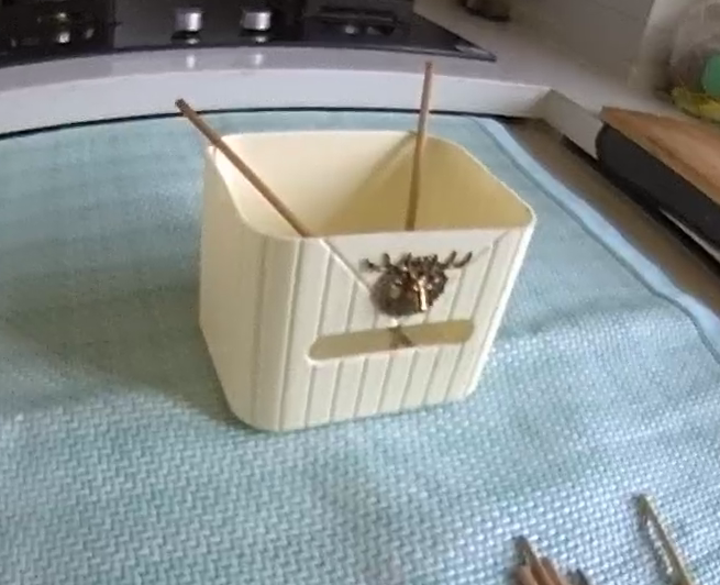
> Estimate the distance between the camera and the cream utensil holder at (366, 308). Answer in centimeters. A rough figure will do. Don't use digits. Don't guess: give skip if it isn't shown.
Thirty-four centimetres
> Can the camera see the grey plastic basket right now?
No
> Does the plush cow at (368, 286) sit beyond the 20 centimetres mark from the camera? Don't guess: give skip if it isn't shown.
skip
